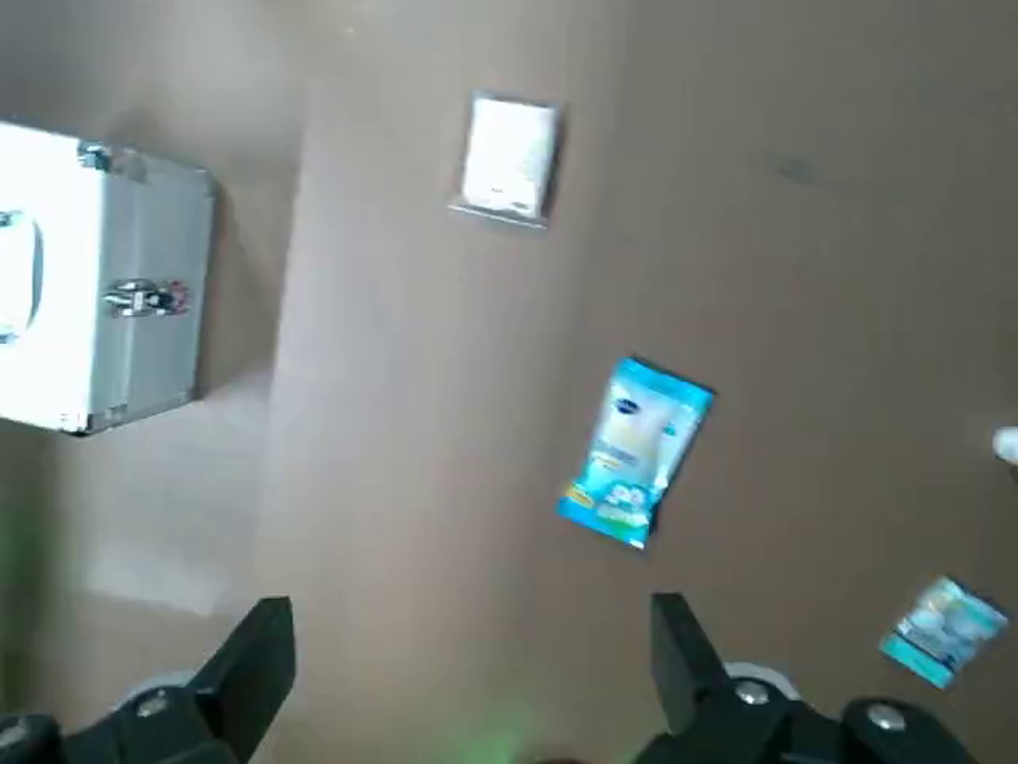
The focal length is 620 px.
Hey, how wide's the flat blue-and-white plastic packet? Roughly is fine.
9 centimeters

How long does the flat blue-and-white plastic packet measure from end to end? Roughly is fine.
18 centimeters

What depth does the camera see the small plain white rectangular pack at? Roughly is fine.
57 centimeters

